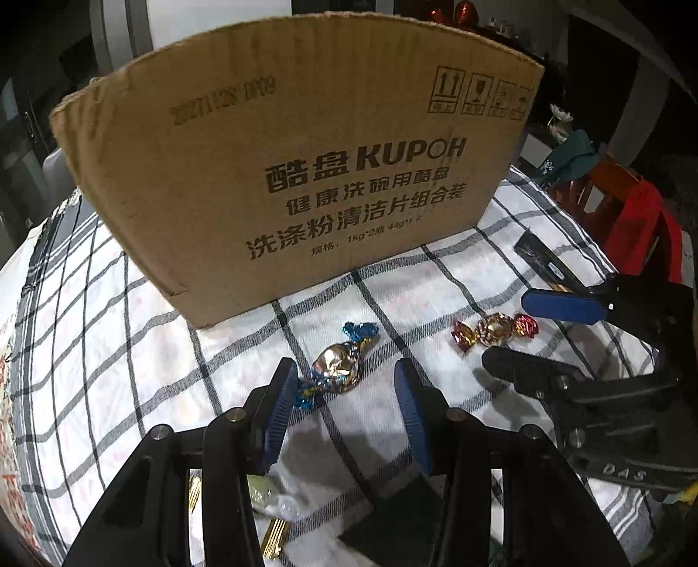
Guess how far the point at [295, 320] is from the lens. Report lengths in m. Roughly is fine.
0.16 metres.
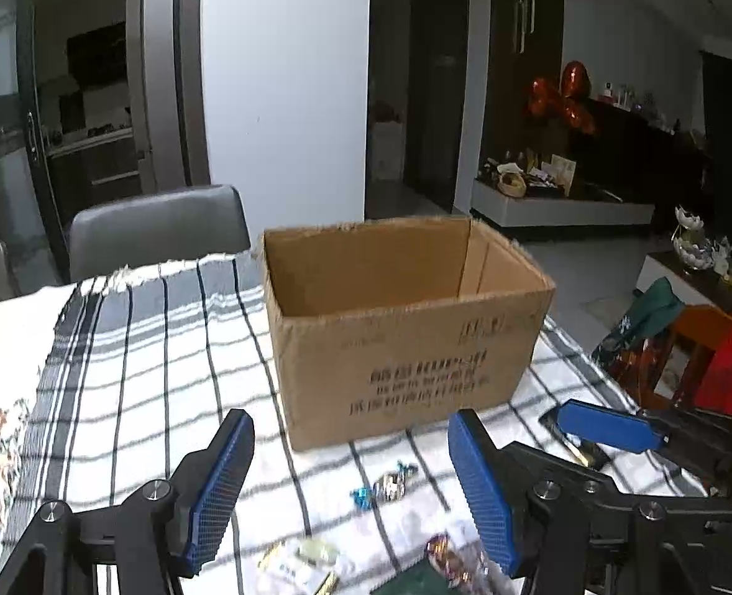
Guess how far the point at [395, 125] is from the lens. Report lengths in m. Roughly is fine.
3.32 metres.
